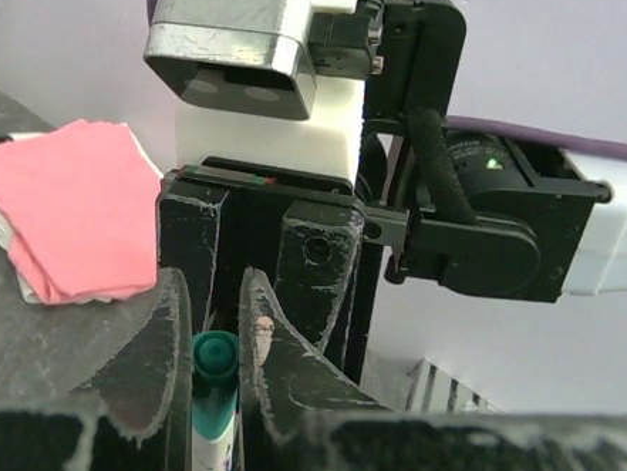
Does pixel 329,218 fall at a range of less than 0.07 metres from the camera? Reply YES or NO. NO.
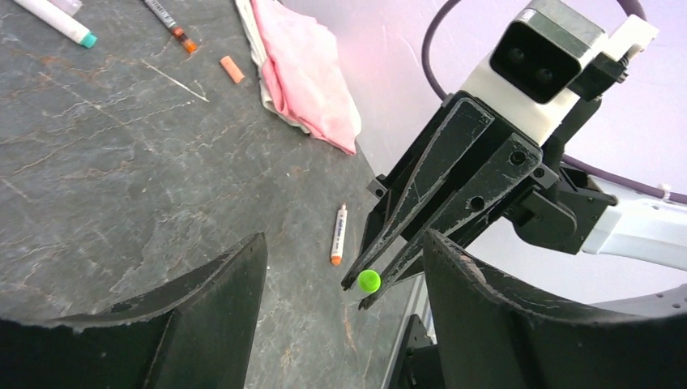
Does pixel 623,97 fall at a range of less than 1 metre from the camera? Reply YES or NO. YES.
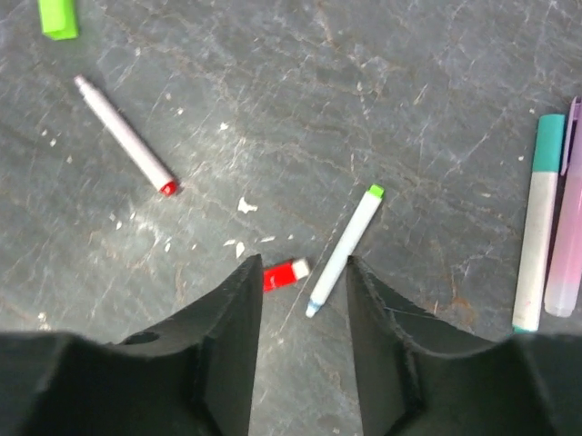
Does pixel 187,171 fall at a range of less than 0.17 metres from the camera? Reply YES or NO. NO.
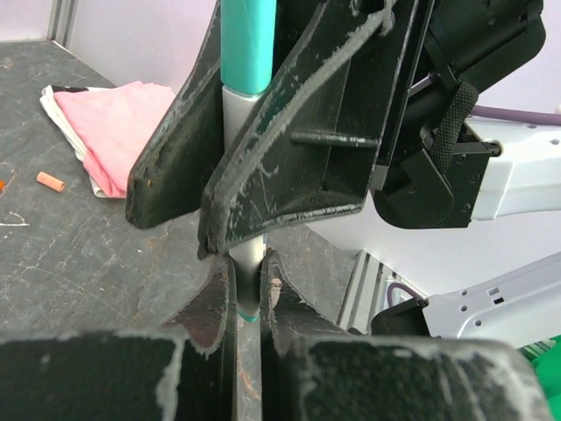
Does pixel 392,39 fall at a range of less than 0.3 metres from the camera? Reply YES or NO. YES.
